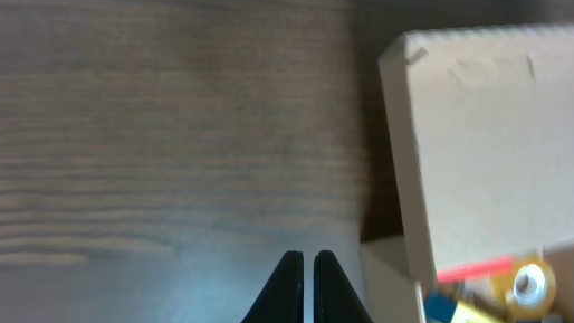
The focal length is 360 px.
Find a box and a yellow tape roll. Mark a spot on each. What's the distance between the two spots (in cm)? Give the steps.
Box: pixel (523, 103), depth ≈ 24.4 cm
Yellow tape roll: pixel (523, 286), depth ≈ 33.7 cm
Offset across the image ≈ 17.2 cm
Depth offset = 33.7 − 24.4 = 9.3 cm
Total distance = √(offset across the image² + depth offset²) = √(17.2² + 9.3²) = 19.6 cm
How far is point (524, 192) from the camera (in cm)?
23.9
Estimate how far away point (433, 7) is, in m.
0.339
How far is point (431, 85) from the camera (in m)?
0.230
